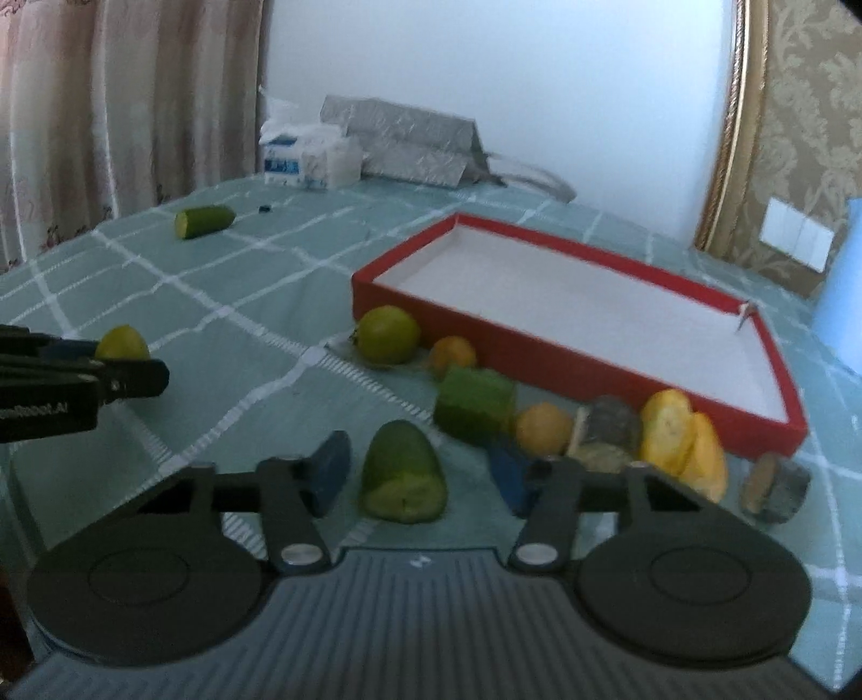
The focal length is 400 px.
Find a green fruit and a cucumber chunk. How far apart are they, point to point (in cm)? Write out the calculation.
Green fruit: at (388, 334), depth ≈ 21.8 cm
Cucumber chunk: at (474, 401), depth ≈ 17.4 cm
Difference in the image plane ≈ 5.1 cm
Depth difference = 21.8 − 17.4 = 4.4 cm
Distance = √(difference in the image plane² + depth difference²) = √(5.1² + 4.4²) = 6.7 cm
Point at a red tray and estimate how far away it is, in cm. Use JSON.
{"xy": [485, 329], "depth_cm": 22.3}
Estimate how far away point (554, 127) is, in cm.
72.7
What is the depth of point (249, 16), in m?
0.841
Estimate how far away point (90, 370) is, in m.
0.114
